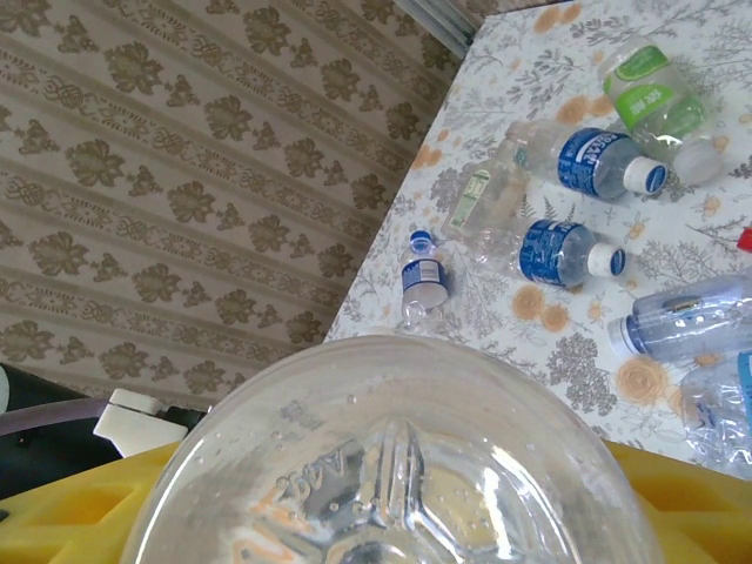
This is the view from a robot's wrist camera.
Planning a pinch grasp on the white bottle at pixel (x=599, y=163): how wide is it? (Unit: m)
0.061m
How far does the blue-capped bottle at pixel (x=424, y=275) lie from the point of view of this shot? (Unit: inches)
23.3in
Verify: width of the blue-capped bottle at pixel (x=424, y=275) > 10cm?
no
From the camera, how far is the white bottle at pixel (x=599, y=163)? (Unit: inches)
16.8in
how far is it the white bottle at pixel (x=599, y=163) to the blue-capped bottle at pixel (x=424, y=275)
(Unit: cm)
24.5cm
